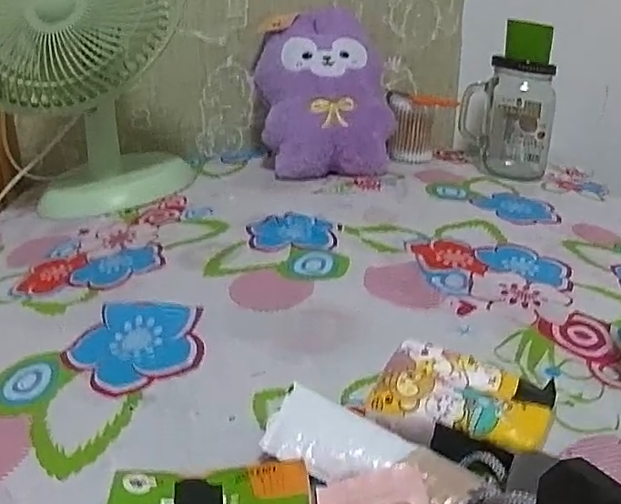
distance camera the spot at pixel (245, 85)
67.2 cm
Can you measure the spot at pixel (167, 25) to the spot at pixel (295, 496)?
42.3 cm
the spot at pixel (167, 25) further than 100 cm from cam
no
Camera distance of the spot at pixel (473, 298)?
34.2 cm
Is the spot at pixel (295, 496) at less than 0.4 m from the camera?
yes
